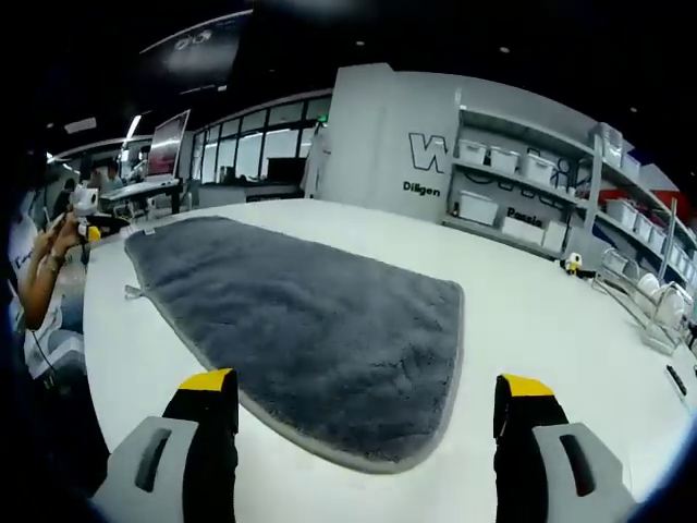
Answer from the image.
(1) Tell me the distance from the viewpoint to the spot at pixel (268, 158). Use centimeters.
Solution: I'd estimate 390.4 cm.
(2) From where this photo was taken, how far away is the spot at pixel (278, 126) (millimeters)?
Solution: Approximately 3725 mm.
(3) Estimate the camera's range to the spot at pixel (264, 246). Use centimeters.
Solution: 40.9 cm or so.
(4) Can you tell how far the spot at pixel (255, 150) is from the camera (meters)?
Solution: Looks like 4.127 m.
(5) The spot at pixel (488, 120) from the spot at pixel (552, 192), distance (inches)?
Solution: 36.9 in or so.
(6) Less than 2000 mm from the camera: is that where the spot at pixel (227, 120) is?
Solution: Nope.
